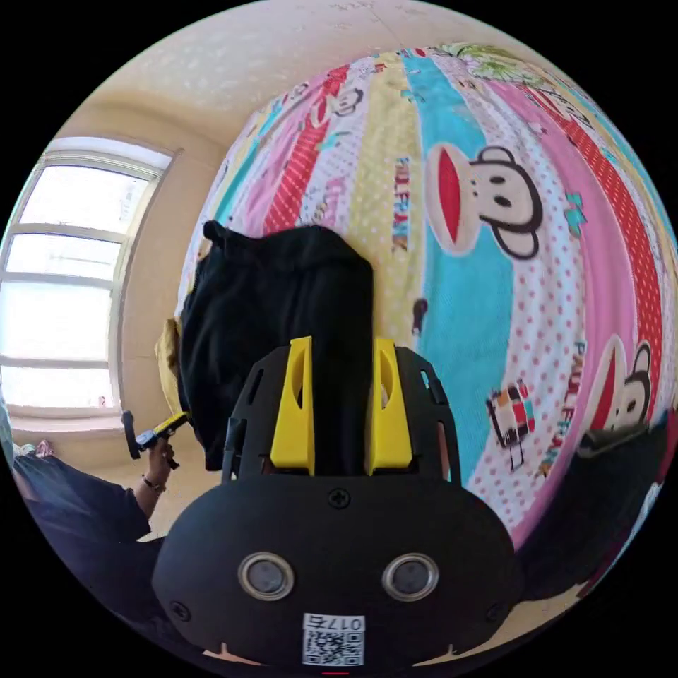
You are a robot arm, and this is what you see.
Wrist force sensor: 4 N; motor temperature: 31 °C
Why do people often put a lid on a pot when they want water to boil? A lid traps heat and steam, so the water boils faster.
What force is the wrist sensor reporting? 4 N
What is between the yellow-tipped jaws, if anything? A piece of black cloth lies between the jaws.
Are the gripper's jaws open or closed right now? Open
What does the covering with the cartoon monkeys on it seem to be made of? Soft fabric
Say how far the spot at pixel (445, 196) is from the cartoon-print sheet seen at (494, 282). About 13.6 cm
